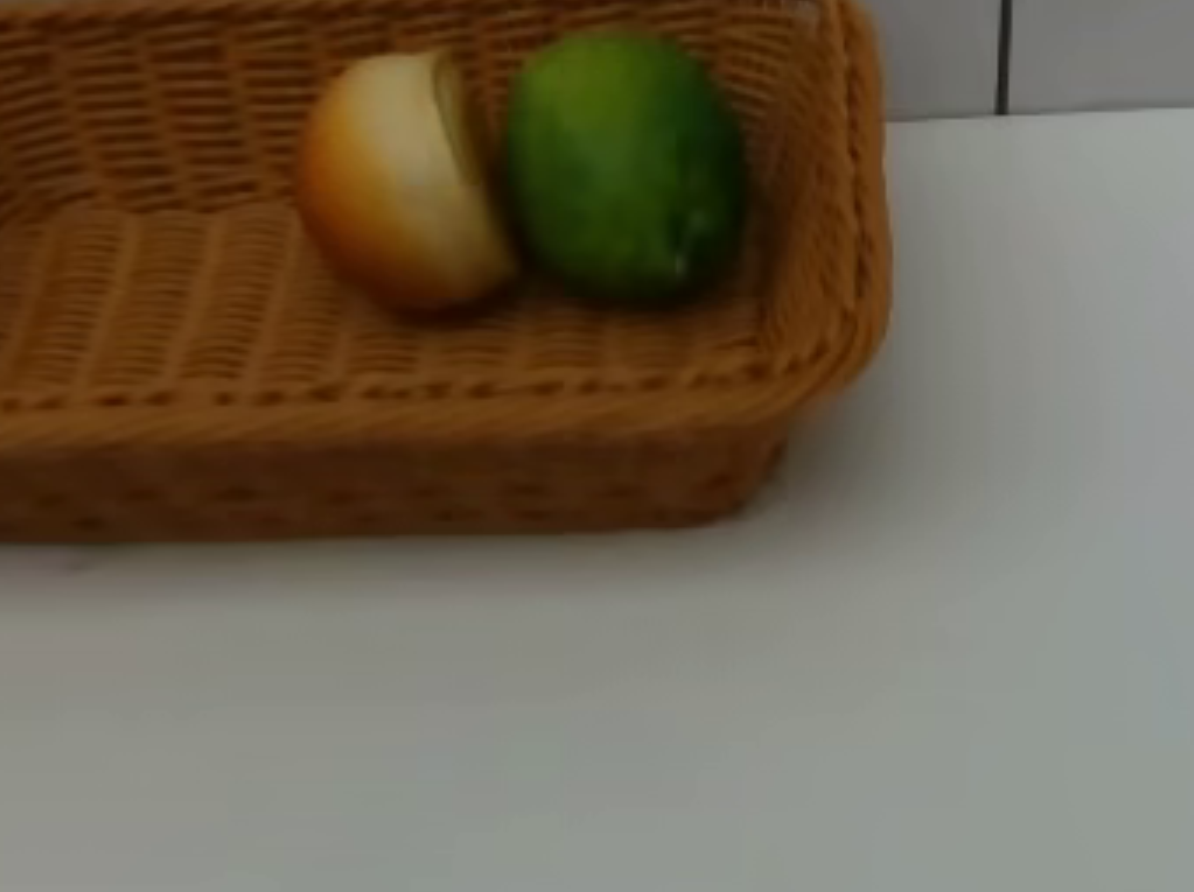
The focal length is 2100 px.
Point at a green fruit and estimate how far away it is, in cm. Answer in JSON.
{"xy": [625, 145], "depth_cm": 52.2}
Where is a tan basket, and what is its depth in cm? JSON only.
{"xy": [26, 295], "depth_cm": 58.5}
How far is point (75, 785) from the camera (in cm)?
47.1
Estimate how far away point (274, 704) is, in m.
0.484
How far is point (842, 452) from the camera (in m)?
0.529
